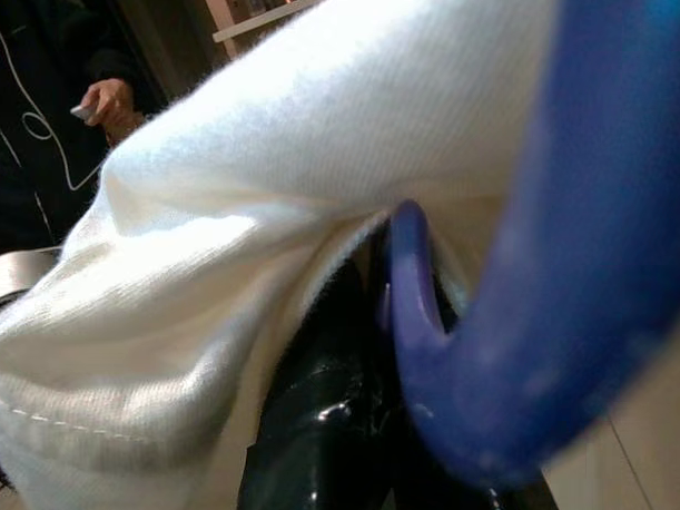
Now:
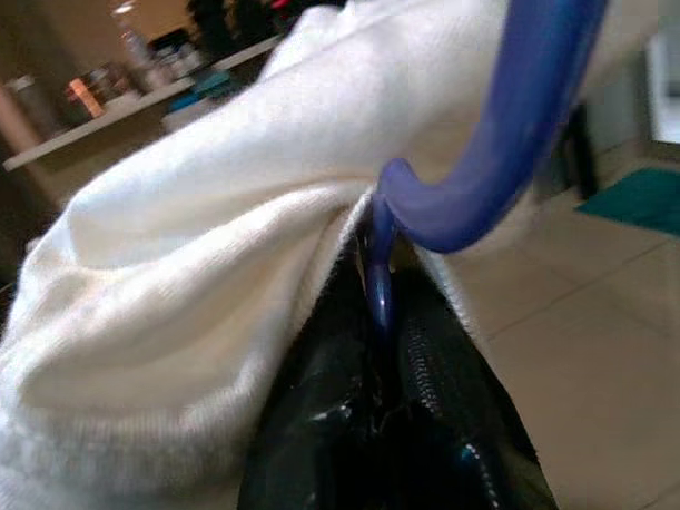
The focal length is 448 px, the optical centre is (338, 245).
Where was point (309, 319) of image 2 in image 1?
on the gripper
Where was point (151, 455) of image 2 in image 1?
moved
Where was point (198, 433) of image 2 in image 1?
moved
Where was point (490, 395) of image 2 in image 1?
on the gripper
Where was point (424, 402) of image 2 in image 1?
on the gripper
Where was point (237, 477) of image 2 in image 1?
on the gripper
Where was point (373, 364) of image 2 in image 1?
on the gripper
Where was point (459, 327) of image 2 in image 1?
on the gripper
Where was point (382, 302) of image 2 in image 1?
moved
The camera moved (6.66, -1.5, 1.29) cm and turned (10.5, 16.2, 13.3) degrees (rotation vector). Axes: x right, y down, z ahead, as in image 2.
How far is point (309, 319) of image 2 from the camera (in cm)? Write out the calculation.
In image 1: it moves with the camera, so can't triangulate
Depth ≈ 7.0 cm
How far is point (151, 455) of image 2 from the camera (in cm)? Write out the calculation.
In image 1: it moved, so can't triangulate
Depth ≈ 6.1 cm
